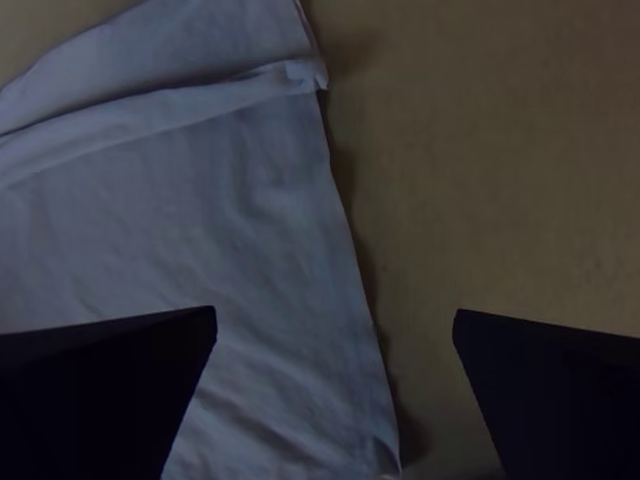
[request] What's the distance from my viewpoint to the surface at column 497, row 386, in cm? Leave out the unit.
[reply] 8.6
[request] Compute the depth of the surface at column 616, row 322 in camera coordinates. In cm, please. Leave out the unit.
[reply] 21.8
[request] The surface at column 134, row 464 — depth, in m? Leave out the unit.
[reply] 0.068
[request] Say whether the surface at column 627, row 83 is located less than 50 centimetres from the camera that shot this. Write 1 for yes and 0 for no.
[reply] 1
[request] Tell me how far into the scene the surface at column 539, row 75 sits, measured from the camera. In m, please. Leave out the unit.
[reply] 0.223
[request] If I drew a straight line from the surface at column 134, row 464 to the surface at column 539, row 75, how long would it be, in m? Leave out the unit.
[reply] 0.289
